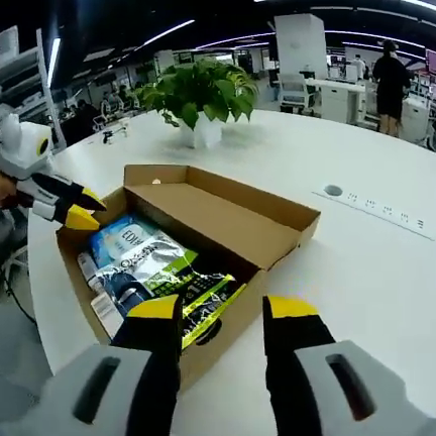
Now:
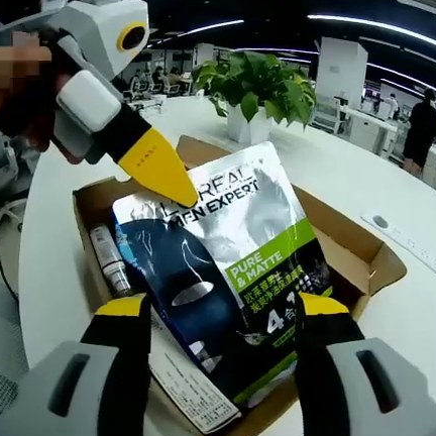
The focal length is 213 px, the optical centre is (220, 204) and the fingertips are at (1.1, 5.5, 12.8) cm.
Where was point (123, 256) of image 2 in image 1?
[101, 270]
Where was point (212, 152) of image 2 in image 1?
[160, 171]
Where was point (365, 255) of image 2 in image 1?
[299, 226]
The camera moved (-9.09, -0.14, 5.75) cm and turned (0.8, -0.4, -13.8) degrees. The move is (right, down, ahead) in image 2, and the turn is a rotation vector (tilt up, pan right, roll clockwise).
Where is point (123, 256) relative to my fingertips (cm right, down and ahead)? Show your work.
Same point in image 1: (101, 270)
Lens distortion: too large to triangulate
Estimated depth ≈ 21.9 cm
Right of the camera ≈ -11.1 cm
Down from the camera ≈ 6.0 cm
From the fingertips = (right, down, depth) − fingertips = (-11.1, 6.0, 21.9) − (1.1, 5.5, 12.8) = (-12.2, 0.5, 9.1) cm
Would the fingertips close on that exact spot? no
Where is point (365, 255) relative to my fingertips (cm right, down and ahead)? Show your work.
Same point in image 1: (299, 226)
Lens distortion: too large to triangulate
Estimated depth ≈ 24.7 cm
Right of the camera ≈ 20.8 cm
Down from the camera ≈ 7.4 cm
From the fingertips = (right, down, depth) − fingertips = (20.8, 7.4, 24.7) − (1.1, 5.5, 12.8) = (19.7, 1.9, 11.9) cm
Would the fingertips close on that exact spot? no
